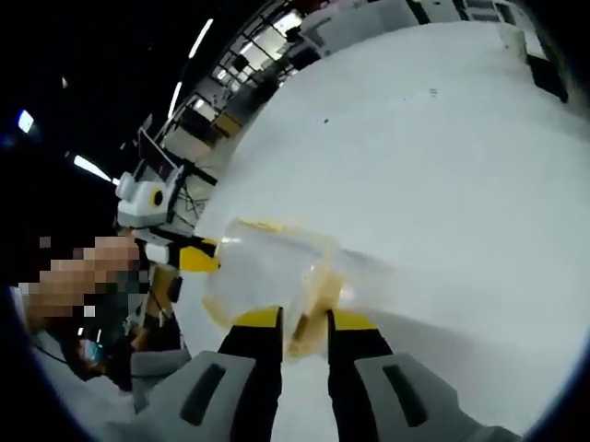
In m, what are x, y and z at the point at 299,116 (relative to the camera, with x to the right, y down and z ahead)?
(-0.011, -0.277, 0.448)

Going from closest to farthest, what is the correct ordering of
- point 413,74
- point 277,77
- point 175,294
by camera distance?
1. point 413,74
2. point 175,294
3. point 277,77

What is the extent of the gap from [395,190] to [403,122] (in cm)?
11.6

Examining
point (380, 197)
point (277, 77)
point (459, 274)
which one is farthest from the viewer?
point (277, 77)

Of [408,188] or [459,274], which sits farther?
[408,188]

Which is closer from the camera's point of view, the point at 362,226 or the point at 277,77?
the point at 362,226

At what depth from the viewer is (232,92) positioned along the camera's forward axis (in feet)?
13.858

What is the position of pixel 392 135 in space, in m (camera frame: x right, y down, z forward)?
(0.118, -0.118, 0.223)

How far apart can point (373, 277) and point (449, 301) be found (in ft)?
0.249

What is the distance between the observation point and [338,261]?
20.4 cm

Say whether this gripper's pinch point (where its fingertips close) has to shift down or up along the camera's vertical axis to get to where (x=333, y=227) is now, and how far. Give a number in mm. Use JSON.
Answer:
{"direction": "up", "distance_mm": 51}

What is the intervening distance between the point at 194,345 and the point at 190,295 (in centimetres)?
15.7

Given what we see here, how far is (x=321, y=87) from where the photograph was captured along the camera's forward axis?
1.517 ft

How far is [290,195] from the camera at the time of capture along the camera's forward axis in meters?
0.314

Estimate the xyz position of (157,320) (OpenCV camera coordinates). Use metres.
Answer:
(-1.495, 0.991, 1.397)

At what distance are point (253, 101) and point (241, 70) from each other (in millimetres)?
968

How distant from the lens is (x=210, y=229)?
1.695 ft

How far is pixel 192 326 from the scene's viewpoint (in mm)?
381

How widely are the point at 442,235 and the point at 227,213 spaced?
463 mm

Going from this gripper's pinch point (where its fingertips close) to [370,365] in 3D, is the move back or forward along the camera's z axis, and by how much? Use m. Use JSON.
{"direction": "back", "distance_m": 0.073}

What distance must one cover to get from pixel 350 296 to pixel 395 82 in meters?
0.367

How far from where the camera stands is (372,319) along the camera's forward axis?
0.501 ft

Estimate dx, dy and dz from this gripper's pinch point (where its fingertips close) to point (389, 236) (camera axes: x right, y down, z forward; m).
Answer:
(0.072, -0.044, 0.049)

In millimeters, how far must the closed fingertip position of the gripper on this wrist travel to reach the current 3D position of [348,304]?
61

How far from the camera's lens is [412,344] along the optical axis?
0.388 feet

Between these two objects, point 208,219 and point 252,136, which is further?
point 252,136

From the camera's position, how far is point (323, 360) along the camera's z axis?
0.162 meters
